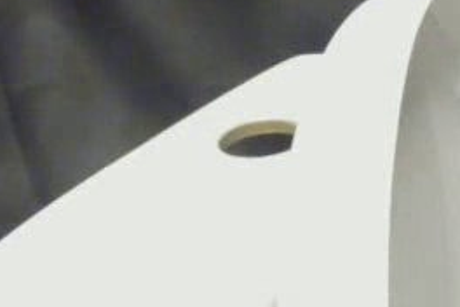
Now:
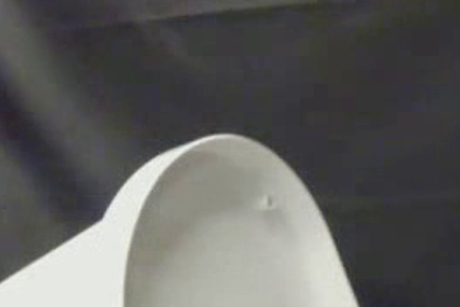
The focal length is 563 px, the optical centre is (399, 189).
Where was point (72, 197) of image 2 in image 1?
[144, 79]
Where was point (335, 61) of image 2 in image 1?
out of view
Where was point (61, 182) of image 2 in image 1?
[134, 60]
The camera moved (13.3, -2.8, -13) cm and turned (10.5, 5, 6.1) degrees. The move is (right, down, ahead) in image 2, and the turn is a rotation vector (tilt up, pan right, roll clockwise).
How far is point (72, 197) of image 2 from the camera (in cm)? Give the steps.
Match in image 1: (144, 79)
Lens distortion: too large to triangulate
Estimated depth ≈ 106.5 cm
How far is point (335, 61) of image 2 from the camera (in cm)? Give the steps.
Match in image 1: out of view, so can't triangulate
Estimated depth ≈ 93.9 cm
